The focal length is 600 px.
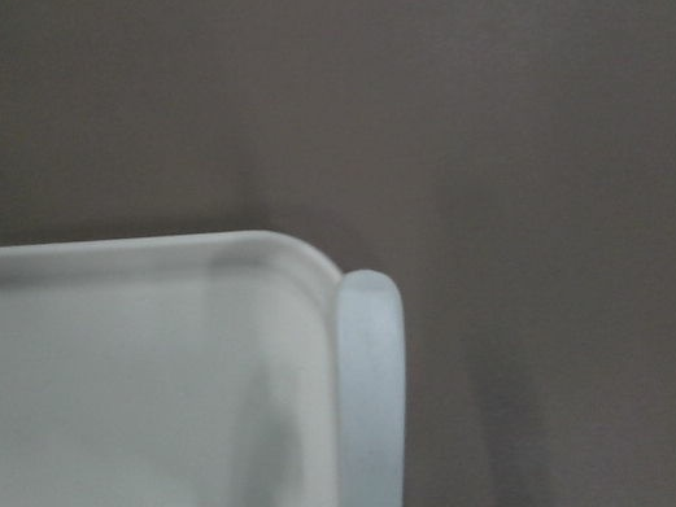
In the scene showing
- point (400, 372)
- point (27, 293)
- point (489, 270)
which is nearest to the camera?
point (400, 372)

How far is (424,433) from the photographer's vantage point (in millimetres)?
205

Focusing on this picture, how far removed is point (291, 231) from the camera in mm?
203

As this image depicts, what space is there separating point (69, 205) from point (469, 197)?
0.443ft

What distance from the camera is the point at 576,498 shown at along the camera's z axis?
21.0 centimetres

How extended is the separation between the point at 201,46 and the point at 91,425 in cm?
13.0

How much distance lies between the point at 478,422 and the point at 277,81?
0.445ft

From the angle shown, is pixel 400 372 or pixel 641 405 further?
pixel 641 405

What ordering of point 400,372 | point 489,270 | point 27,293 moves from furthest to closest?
point 489,270 > point 27,293 > point 400,372

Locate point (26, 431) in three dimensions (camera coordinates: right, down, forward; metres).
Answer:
(-0.098, 0.056, 0.187)

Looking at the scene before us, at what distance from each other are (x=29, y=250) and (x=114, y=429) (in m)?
0.063

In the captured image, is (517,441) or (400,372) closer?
(400,372)

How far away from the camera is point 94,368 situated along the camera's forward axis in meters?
0.191

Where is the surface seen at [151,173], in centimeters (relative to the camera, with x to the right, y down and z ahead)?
(-6.2, -2.7, 19.9)

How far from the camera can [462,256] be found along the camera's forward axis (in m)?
0.211

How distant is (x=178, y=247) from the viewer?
7.57 inches

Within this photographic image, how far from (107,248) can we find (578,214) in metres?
0.162

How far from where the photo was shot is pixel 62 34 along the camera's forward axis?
199 millimetres

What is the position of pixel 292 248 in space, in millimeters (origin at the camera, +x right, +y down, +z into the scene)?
(-15, -2, 196)

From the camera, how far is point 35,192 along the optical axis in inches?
7.65

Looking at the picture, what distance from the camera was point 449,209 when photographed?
0.695 feet

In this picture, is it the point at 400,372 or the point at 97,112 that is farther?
the point at 97,112

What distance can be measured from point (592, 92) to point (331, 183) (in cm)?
10.2
